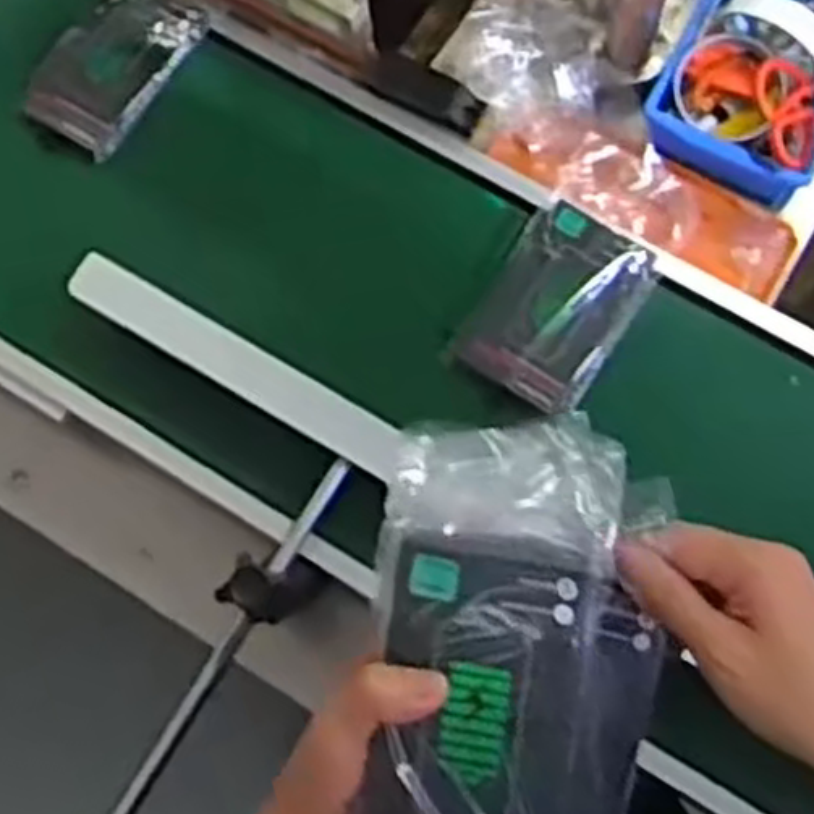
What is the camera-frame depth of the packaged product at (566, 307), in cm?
81.8
